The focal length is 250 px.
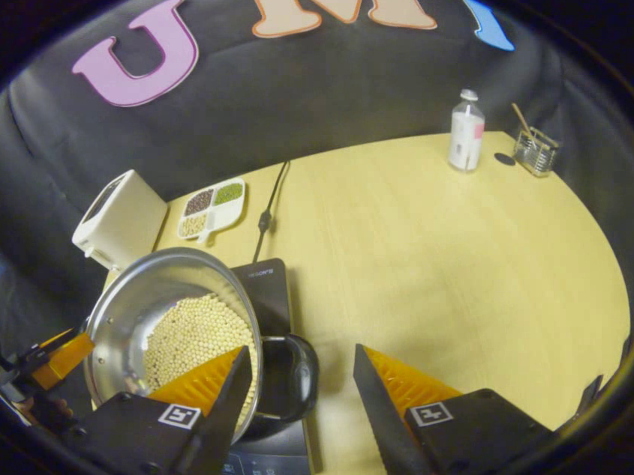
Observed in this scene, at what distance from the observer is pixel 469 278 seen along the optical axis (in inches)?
10.82

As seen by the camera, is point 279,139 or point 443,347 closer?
point 443,347

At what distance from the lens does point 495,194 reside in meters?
0.35

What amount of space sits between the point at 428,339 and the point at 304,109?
49.0 centimetres

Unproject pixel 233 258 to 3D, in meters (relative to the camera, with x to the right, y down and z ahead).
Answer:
(-0.138, 0.039, 0.379)

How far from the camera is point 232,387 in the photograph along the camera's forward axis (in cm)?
9.2

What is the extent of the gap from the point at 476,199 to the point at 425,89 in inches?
11.48

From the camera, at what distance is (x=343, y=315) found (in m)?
0.28

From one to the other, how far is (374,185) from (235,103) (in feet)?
1.07

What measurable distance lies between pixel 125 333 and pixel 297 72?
1.824 ft

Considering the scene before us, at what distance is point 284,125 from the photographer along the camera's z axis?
449 mm

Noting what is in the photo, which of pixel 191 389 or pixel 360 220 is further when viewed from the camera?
pixel 360 220

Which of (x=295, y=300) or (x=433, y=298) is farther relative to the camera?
(x=295, y=300)

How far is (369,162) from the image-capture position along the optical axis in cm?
48.1

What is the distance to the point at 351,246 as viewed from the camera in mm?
352

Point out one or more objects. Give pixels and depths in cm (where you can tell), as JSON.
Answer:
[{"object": "power cord", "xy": [265, 222]}, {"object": "small bottle", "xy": [467, 131], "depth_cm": 32.5}, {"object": "glass holder", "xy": [534, 151]}]

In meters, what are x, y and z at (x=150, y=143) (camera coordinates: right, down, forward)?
(-0.340, -0.233, 0.378)

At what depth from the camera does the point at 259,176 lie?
529mm
